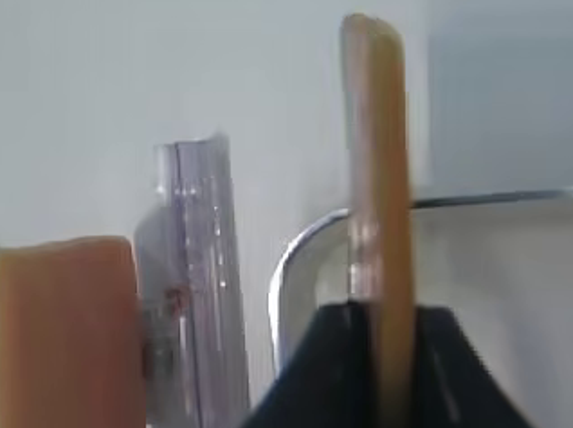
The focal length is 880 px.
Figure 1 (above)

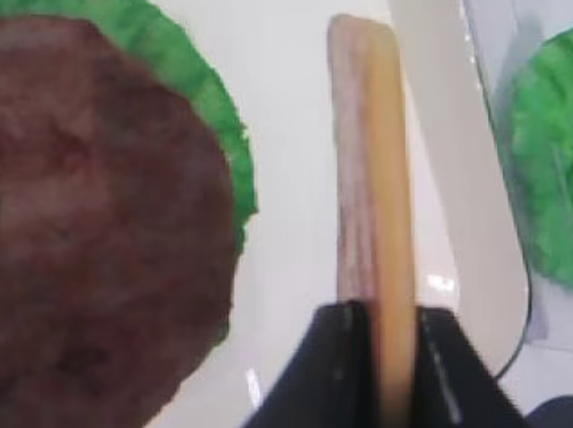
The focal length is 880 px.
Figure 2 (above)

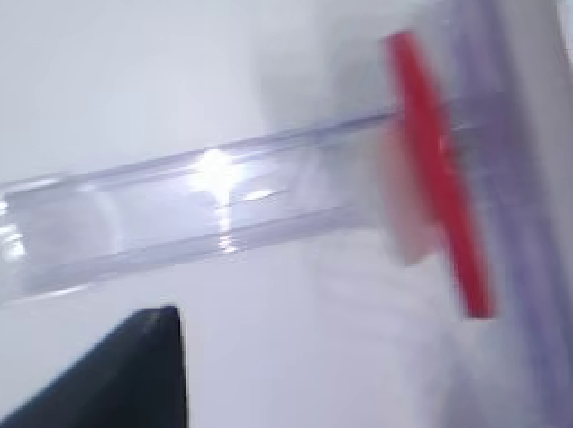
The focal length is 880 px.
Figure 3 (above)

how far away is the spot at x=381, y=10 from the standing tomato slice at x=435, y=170 71mm
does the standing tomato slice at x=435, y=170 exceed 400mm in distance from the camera no
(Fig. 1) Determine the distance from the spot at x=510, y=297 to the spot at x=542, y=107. 61mm
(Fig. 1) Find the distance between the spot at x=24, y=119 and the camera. 291mm
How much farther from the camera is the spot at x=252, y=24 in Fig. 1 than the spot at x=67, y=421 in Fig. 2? 96mm
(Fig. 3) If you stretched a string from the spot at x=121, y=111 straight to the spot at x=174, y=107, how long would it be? 17mm
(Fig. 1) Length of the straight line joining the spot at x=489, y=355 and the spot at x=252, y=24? 129mm
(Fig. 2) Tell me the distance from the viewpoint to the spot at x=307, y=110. 266mm
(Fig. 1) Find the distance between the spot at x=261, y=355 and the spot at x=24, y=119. 107mm
